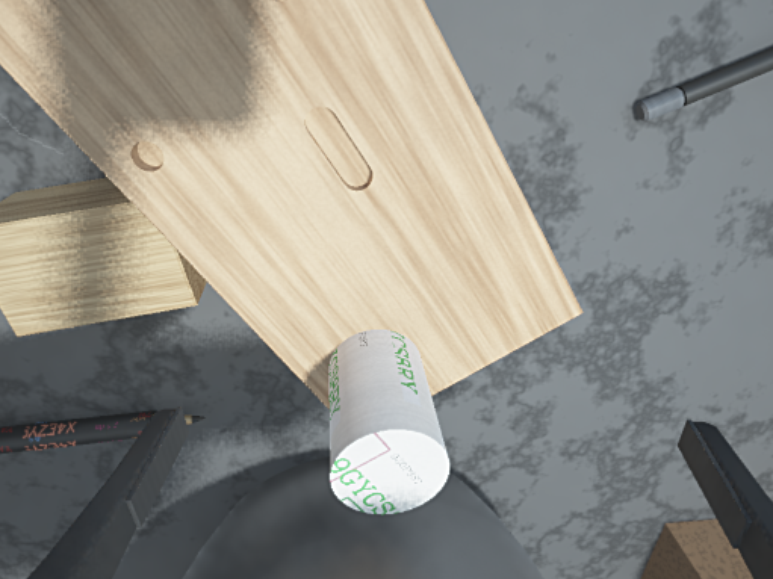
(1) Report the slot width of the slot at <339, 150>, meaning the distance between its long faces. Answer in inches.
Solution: 0.3 inches
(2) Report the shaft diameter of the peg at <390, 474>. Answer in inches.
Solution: 1.0 inches
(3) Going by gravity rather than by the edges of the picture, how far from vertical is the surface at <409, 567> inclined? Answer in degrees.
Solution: 9 deg
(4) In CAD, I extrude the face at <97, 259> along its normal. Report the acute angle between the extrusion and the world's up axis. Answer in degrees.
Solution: 0 deg
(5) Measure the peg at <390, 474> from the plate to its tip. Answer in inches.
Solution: 1.4 inches
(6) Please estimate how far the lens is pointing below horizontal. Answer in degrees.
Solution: 59 deg
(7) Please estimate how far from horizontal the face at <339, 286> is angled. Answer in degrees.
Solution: 0 deg
